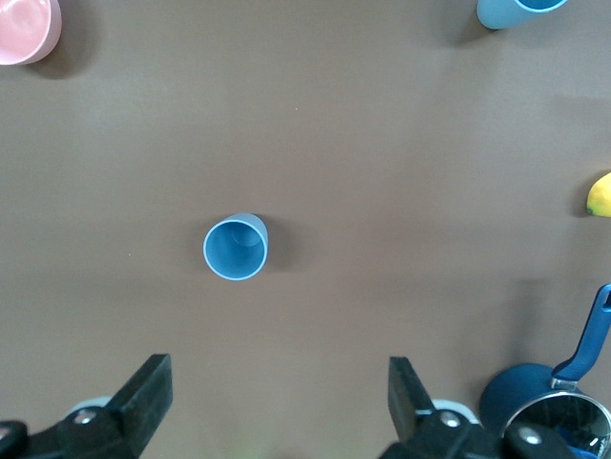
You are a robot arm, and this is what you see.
Tell me the sideways offset of the light blue cup located at [236, 241] relative to the end effector. Give it in centimetres. Left by 9 cm.
What is the depth value of the light blue cup located at [236, 241], in centimetres? 56 cm.
